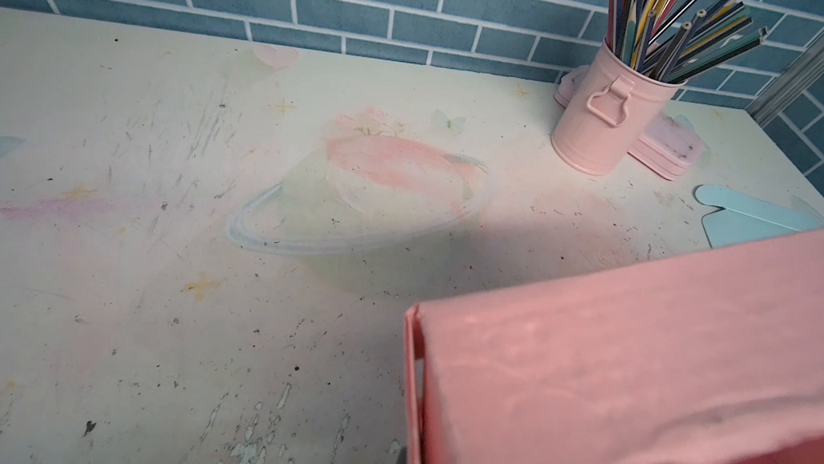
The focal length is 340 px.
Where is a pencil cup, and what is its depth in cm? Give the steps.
Position in the image: (617, 100)
Endpoints: (574, 95), (642, 133)
Size in the image = sqrt((642 - 574)**2 + (133 - 95)**2) = 78 px
True size ~ 8.6 cm
Distance = focal length * true size / size in the image = 340 * 8.6 / 78 = 37.5 cm
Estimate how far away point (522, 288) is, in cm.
7.4
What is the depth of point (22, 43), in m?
0.363
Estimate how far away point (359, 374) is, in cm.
25.7
